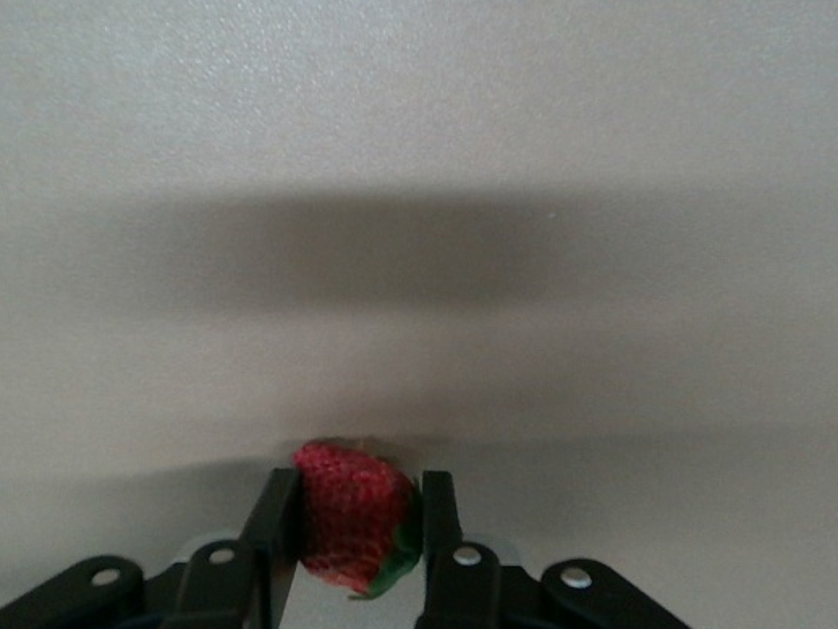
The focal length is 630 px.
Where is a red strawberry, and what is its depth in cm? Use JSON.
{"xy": [345, 519], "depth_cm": 14.3}
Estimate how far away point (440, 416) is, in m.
0.161
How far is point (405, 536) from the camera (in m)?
0.145
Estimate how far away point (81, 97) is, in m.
0.139
